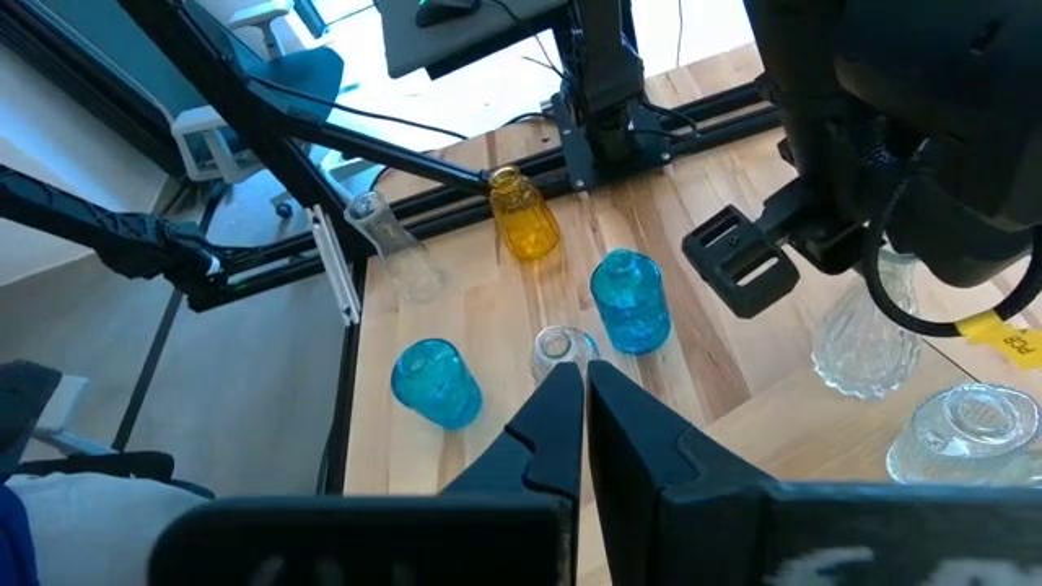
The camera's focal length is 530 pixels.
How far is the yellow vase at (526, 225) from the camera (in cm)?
61.8
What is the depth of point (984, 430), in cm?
28.9
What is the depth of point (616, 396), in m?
0.085
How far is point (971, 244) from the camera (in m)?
0.191
